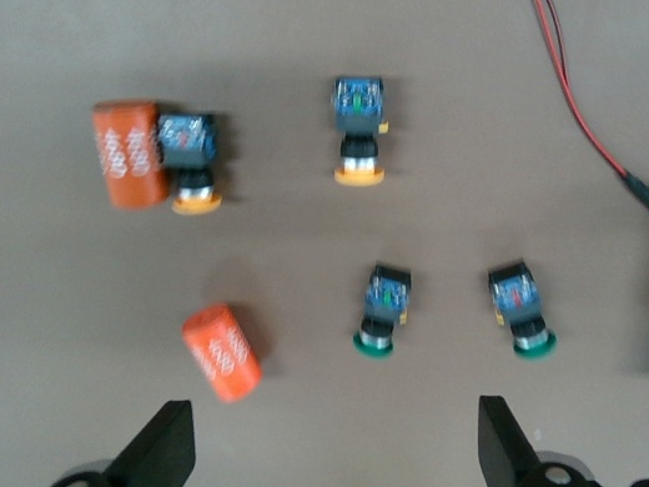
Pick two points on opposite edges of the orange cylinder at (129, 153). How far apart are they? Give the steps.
Physical span ≈ 4.4 cm
Edge pixels: (100, 158), (156, 149)
Span in pixels = sqrt((156 - 100)^2 + (158 - 149)^2) = 57 px
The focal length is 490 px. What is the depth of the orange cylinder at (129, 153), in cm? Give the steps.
Depth = focal length * physical span / span in pixels = 490 * 4.4 / 57 = 37.8 cm
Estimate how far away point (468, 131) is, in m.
0.374
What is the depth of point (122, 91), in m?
0.394
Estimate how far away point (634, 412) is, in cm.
46.3
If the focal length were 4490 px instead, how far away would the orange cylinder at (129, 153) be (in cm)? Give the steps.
Depth = focal length * physical span / span in pixels = 4490 * 4.4 / 57 = 346.6 cm
